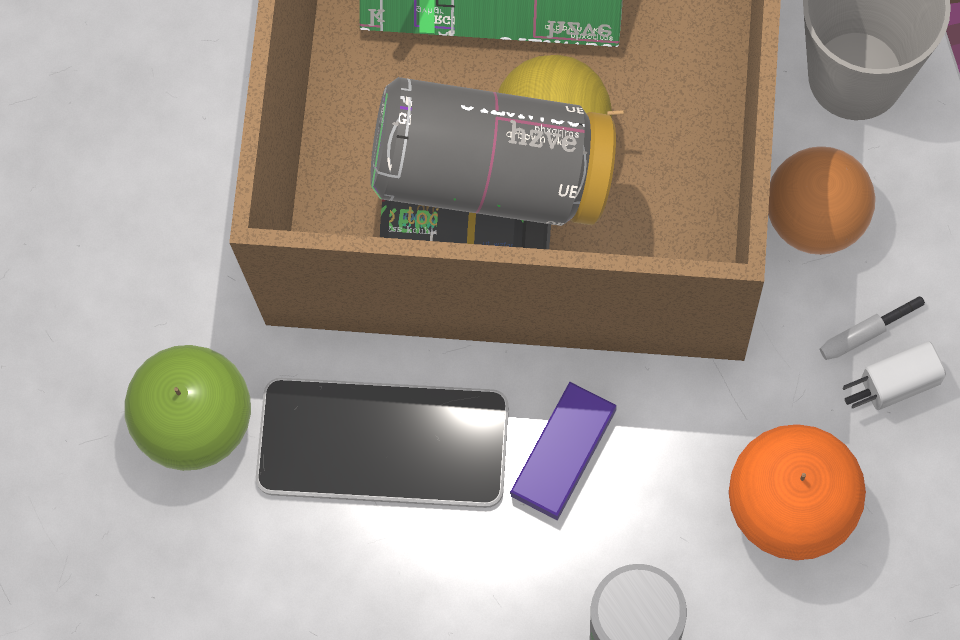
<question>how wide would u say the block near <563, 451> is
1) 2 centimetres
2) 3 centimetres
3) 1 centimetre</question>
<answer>2)</answer>
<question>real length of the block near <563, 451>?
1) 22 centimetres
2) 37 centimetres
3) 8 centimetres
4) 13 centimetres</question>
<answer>3)</answer>
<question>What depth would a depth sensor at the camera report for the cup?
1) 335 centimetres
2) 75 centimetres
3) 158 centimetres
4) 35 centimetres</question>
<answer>3)</answer>
